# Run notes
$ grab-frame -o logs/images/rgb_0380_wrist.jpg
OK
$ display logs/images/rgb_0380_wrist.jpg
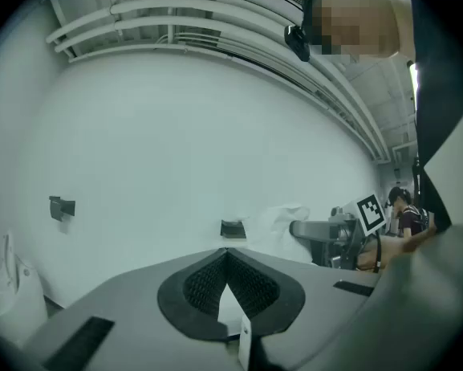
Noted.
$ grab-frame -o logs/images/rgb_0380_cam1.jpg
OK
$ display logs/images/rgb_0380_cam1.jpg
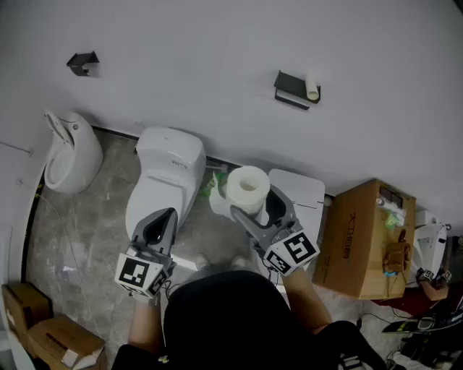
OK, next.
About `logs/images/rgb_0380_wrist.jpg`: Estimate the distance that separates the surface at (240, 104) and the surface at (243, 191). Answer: It comes to 0.698 m.
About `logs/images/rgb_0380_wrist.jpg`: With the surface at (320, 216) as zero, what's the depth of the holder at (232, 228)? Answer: Close to -0.287 m.
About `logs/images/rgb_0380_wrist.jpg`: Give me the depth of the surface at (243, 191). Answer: 0.784 m.
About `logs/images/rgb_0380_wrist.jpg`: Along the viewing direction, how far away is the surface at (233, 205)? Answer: About 0.750 m.
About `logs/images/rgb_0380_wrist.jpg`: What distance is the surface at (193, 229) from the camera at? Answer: Around 0.652 m.
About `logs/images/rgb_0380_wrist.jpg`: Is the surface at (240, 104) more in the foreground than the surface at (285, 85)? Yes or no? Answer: Yes
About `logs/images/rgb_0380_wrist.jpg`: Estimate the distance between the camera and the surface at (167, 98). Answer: About 0.697 m.
